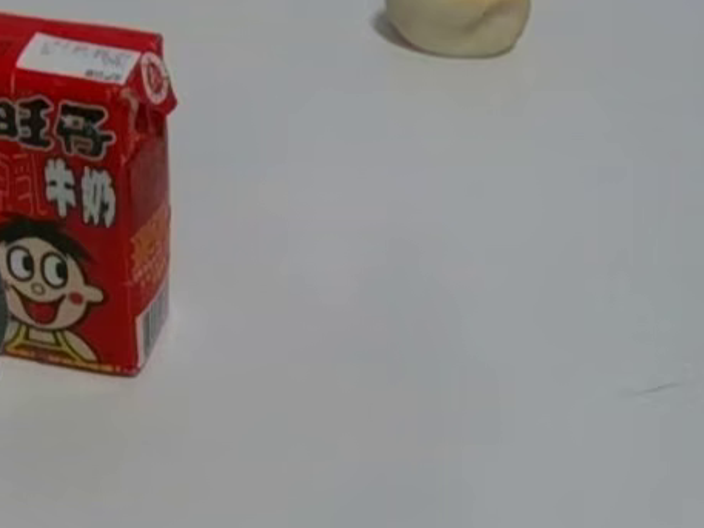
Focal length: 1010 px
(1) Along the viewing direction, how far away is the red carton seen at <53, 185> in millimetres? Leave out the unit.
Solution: 234
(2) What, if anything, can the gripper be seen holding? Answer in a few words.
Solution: Nothing that can be seen
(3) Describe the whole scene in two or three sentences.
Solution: A red drink carton with Chinese lettering and a cartoon child's face stands at the left on a pale, smooth surface. A rounded, cream-coloured object is partly visible at the top edge. The rest of the surface is mostly empty, with a small dark mark at the right.
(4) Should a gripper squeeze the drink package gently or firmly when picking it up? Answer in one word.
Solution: Gently
